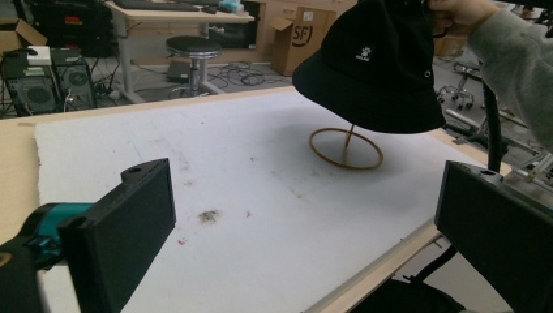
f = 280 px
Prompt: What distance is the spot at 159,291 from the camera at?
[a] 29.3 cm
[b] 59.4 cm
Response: [a]

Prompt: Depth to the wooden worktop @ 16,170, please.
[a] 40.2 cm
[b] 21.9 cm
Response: [a]

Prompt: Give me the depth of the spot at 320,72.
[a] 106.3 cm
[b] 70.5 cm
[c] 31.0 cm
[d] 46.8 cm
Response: [d]

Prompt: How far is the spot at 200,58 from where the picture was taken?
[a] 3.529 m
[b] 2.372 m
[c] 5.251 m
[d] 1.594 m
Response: [d]

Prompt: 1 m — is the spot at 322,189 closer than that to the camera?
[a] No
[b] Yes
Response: [b]

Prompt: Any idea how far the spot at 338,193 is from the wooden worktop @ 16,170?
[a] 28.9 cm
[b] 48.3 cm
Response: [b]

